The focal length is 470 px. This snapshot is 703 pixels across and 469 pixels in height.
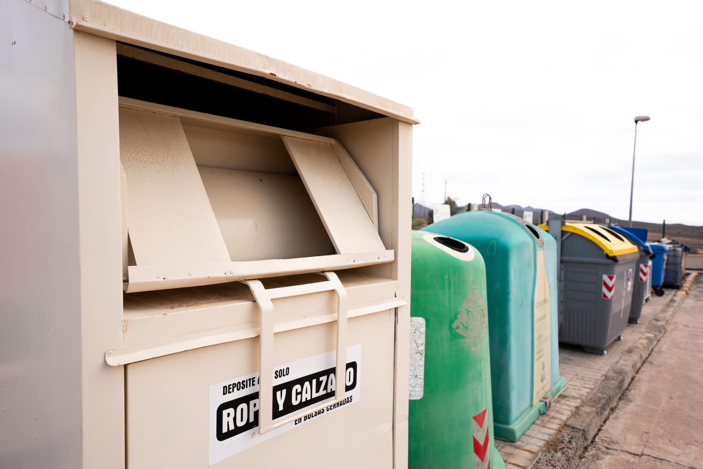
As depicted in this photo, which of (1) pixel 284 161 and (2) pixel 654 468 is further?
(2) pixel 654 468

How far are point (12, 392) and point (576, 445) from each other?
3634mm

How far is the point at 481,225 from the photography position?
3.65m

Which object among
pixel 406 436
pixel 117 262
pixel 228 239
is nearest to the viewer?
pixel 117 262

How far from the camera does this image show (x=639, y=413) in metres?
4.49

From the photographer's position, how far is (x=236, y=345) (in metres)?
1.25

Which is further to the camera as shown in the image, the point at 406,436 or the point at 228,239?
the point at 406,436

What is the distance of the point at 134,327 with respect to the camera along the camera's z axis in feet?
3.50

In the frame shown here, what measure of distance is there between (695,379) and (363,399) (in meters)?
5.68

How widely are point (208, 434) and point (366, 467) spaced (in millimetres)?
736

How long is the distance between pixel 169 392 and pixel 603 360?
6025mm

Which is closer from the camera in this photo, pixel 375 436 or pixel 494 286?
pixel 375 436

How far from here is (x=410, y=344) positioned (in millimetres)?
2459

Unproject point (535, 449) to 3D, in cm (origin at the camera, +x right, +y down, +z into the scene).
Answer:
(133, 156, 336)

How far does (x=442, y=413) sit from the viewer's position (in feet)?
8.29

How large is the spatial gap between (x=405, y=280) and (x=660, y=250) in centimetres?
1246

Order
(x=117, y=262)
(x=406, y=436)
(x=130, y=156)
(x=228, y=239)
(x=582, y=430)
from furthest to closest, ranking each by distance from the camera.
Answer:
(x=582, y=430), (x=406, y=436), (x=228, y=239), (x=130, y=156), (x=117, y=262)

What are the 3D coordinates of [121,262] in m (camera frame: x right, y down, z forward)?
(-0.52, 0.06, 1.05)

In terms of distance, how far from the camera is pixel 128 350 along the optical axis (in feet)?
3.45

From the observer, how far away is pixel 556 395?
4.33 m

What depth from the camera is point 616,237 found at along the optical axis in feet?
22.4

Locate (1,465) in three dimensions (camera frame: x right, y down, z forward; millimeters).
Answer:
(-973, 642, 1286)

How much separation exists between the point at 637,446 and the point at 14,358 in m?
4.35
